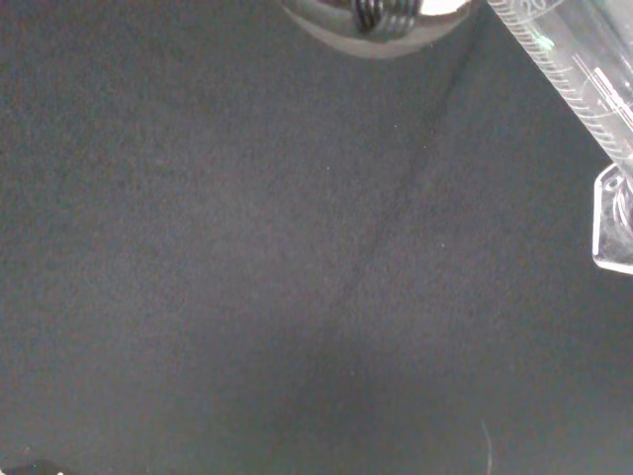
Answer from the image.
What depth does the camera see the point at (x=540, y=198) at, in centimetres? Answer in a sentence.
The point at (x=540, y=198) sits about 33.3cm away.
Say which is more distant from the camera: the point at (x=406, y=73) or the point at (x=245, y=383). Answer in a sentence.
The farther one is the point at (x=245, y=383).
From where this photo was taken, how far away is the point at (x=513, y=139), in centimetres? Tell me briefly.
Around 31.6cm.
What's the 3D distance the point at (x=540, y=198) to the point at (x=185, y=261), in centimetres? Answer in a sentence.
My estimate is 19.5cm.
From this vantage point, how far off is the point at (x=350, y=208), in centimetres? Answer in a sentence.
The camera is 31.7cm from the point at (x=350, y=208).
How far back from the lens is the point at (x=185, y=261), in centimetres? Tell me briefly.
31.4cm, roughly.
